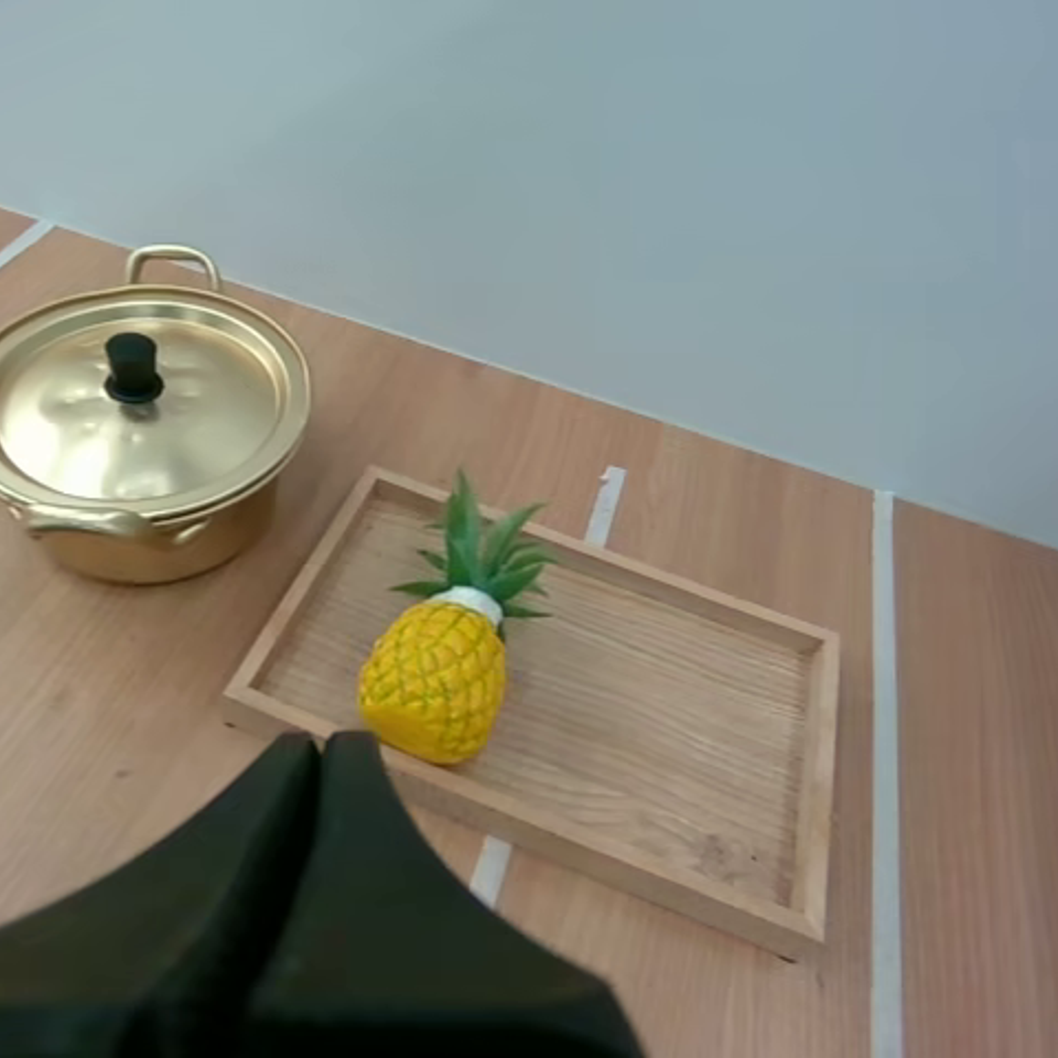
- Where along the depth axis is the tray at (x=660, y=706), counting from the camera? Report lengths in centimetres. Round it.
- 41 centimetres.
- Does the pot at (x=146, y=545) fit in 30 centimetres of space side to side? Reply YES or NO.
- YES.
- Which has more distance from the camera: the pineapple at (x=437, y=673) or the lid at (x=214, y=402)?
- The lid.
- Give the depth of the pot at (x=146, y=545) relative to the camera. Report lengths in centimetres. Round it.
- 37 centimetres.
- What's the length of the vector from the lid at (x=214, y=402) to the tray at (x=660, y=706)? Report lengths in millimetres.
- 260 millimetres.
